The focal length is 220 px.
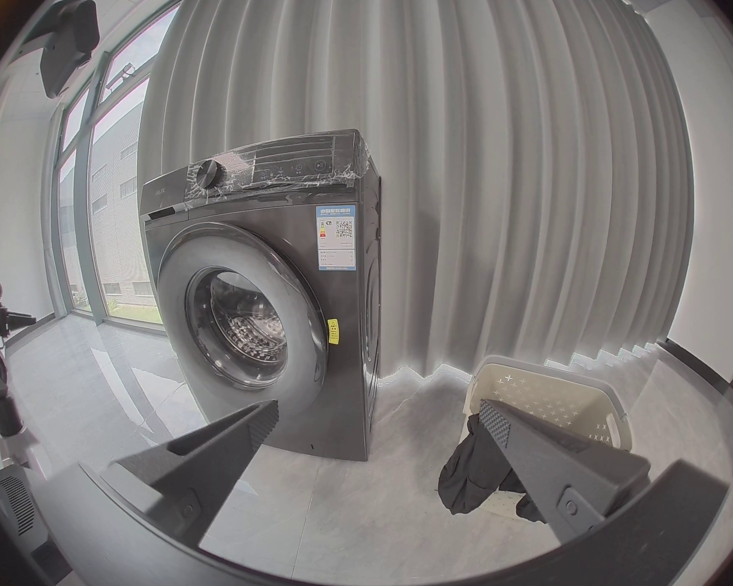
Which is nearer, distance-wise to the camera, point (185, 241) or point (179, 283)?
point (185, 241)

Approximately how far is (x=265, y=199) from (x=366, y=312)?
0.290m

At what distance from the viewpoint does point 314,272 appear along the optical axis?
1.267ft

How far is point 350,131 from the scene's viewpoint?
1.009ft

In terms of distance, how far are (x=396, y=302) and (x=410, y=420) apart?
0.461 m

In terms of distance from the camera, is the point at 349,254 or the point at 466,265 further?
the point at 466,265

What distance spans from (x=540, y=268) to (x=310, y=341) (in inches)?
34.75

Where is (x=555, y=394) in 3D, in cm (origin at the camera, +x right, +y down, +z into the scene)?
(50.3, 27.5, 43.0)

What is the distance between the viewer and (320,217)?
354 mm

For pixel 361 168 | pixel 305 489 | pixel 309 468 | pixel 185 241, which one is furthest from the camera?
pixel 309 468

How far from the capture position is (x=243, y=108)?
2.159 feet

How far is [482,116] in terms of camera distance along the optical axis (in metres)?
0.607

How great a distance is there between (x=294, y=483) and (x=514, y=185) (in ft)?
4.196

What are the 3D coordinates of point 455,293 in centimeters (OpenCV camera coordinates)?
(37.7, 0.1, 88.5)

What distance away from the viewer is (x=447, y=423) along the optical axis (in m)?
0.702

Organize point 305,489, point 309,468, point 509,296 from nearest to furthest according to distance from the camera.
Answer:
point 305,489 → point 309,468 → point 509,296

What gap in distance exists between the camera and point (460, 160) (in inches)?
27.20

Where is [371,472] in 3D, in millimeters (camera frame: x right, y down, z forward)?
(9, 542, 546)

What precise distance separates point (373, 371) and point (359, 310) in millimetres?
328

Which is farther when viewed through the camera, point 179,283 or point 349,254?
point 179,283

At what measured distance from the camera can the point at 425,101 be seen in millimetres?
612

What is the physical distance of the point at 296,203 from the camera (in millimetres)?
349

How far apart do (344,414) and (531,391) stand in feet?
1.661
